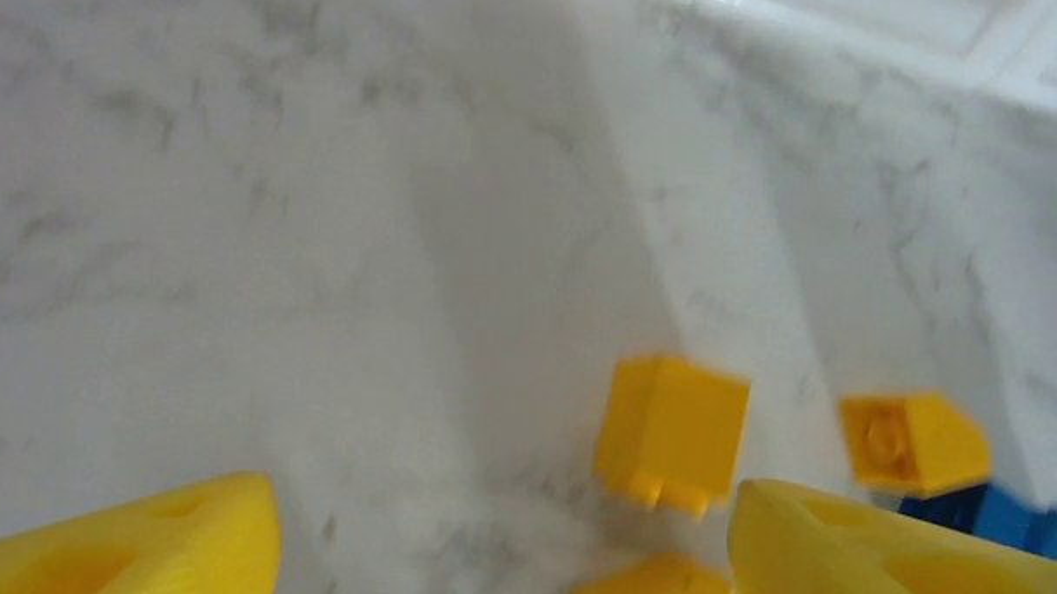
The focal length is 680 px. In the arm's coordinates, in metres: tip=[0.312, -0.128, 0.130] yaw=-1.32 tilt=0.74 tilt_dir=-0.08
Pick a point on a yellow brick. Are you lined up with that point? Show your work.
Yellow brick: at (671, 431)
Spot straight below the gripper: (393, 459)
Error right in the picture ≈ 0.077 m
Error up in the picture ≈ 0.009 m
Picture right, in the arm's axes = (cos(yaw), sin(yaw)) = (cos(-1.32), sin(-1.32)) = (0.248, -0.969)
Picture up, in the arm's axes = (-sin(yaw), cos(yaw)) = (0.969, 0.248)
Move = error right × picture right + error up × picture up = 0.077 × (0.248, -0.969) + 0.009 × (0.969, 0.248) = (0.028, -0.072) m
Goal = tip + move = (0.312, -0.128) + (0.028, -0.072) = (0.340, -0.200) m
Length of the move = √(0.028² + (-0.072)²) = 0.077 m
Lined up (within 0.02 m)? 0.077 ≥ 0.02, so no
